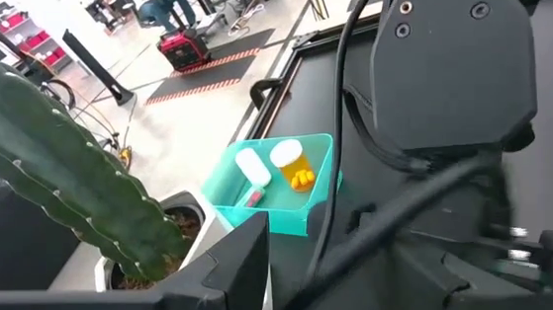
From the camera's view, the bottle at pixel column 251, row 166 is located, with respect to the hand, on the left.
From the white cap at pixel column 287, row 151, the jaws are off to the right as seen in the photo.
